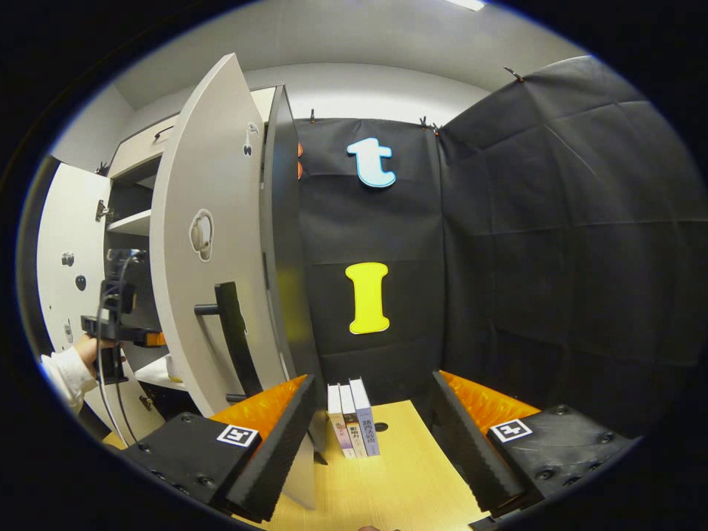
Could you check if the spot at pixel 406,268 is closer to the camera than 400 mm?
No
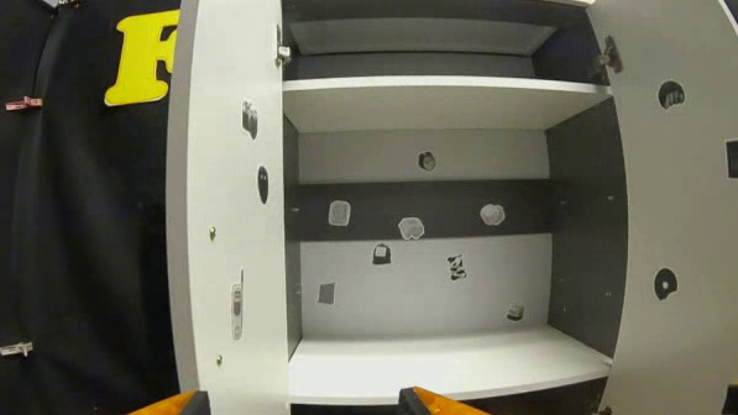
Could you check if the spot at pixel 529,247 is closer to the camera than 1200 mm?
Yes
